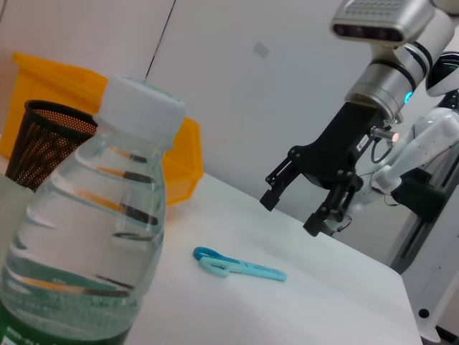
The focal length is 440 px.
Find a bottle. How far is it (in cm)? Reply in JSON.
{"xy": [94, 245], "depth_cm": 16.0}
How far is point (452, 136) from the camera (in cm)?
169.3
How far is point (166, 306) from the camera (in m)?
0.365
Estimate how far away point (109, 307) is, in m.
0.170
